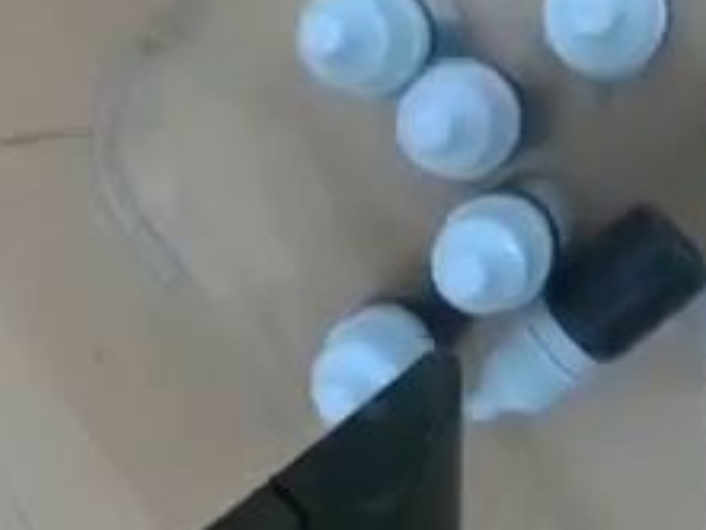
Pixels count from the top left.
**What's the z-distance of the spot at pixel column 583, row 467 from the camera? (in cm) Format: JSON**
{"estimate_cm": 19.7}

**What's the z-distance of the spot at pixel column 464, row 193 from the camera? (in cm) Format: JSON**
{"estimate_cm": 19.4}

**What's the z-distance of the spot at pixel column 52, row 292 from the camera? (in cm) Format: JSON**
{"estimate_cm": 22.8}

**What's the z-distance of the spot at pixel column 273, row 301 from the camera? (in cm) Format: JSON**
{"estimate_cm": 21.2}

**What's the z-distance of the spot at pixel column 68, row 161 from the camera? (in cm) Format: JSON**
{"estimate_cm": 22.1}

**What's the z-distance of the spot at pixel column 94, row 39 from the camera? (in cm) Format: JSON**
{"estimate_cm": 21.3}

